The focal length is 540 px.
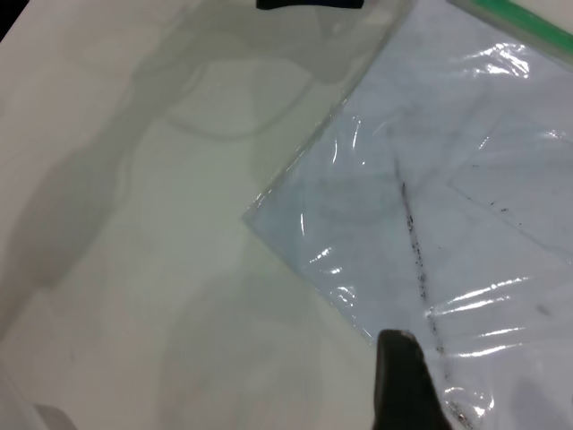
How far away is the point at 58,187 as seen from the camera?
0.55 meters

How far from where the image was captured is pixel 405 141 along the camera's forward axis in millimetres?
387

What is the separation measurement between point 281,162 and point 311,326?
133 mm

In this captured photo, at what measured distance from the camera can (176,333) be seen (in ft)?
1.41

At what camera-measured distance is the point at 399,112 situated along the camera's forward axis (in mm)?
396

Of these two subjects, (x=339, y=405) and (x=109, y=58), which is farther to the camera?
(x=109, y=58)

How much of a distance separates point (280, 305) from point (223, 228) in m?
0.09

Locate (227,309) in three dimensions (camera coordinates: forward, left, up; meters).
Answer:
(0.414, 0.041, -0.068)

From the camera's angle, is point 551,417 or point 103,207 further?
point 103,207

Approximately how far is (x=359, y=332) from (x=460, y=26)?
0.23 meters

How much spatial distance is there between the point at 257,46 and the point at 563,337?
13.17 inches

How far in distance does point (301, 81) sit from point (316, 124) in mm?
44

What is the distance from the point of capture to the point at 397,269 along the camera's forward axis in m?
0.36

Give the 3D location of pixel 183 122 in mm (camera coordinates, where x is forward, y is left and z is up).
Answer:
(498, 89, 89)

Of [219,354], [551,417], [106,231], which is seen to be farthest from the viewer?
[106,231]

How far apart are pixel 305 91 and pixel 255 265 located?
5.81 inches

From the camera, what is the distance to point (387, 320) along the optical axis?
35.3 cm

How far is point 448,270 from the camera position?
0.34 m

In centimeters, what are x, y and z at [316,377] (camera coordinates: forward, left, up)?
(36.4, -2.3, -10.5)

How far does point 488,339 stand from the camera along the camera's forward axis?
0.32 m

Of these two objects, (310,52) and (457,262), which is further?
(310,52)

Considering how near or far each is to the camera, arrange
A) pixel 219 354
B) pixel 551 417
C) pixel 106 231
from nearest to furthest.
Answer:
pixel 551 417, pixel 219 354, pixel 106 231

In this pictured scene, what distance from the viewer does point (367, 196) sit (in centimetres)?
38.7
